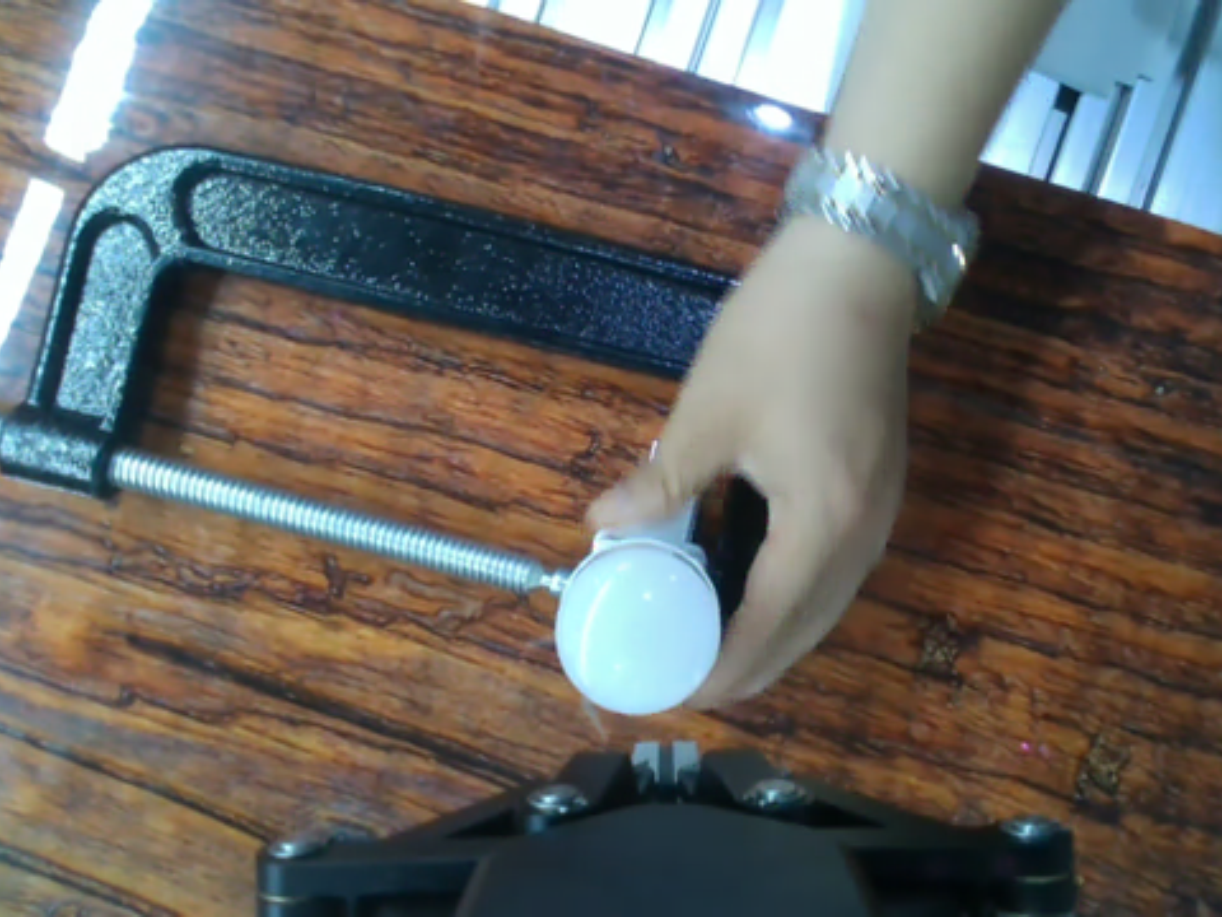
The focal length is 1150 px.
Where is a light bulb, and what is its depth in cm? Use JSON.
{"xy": [640, 625], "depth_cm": 33.2}
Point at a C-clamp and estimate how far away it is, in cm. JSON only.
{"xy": [378, 243], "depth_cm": 42.6}
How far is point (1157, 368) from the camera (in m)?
0.446
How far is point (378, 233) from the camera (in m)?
0.426
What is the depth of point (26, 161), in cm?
43.5
